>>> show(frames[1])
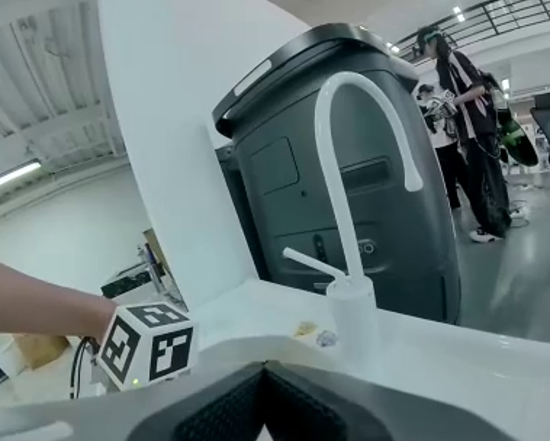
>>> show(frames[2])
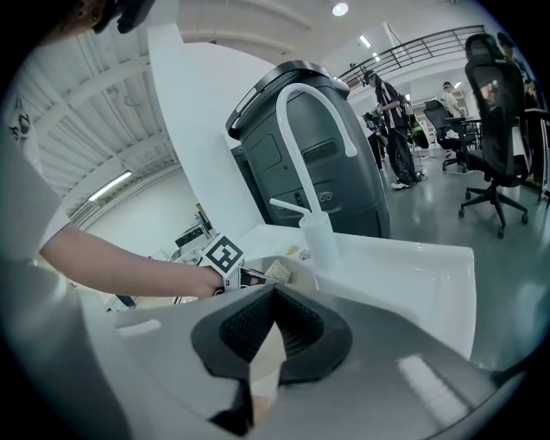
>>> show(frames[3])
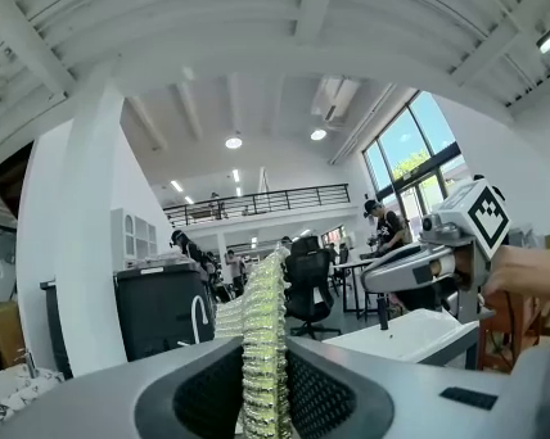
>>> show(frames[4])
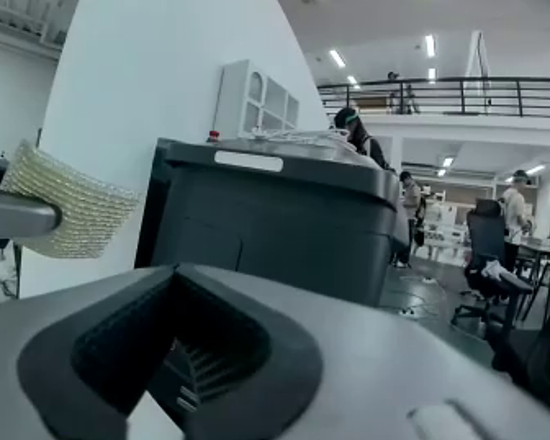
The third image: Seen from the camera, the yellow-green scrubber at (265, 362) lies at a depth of 0.081 m.
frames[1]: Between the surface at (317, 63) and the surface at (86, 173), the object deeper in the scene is the surface at (86, 173).
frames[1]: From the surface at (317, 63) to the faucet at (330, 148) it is 0.361 m.
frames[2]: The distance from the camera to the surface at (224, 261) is 0.220 m.
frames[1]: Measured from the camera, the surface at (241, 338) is 0.359 m away.
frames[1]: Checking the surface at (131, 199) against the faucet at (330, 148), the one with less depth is the faucet at (330, 148).
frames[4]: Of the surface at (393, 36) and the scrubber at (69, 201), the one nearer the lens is the scrubber at (69, 201).
